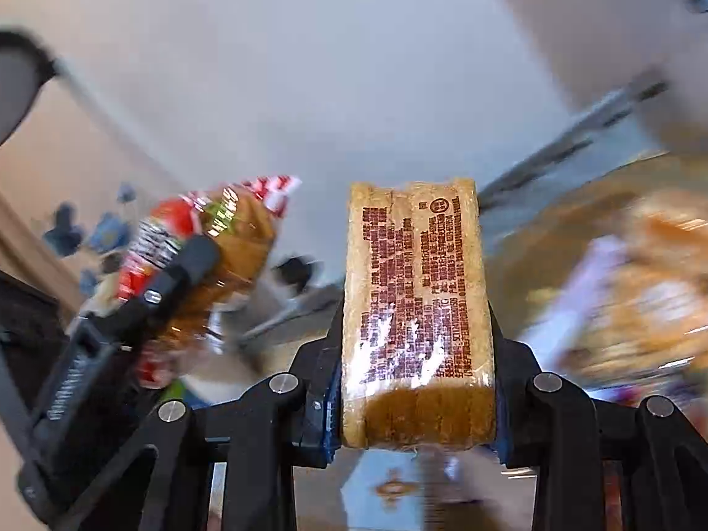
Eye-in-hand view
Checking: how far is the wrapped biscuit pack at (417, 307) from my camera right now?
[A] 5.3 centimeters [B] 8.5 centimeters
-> B
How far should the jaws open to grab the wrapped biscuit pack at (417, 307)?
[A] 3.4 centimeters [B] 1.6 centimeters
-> A
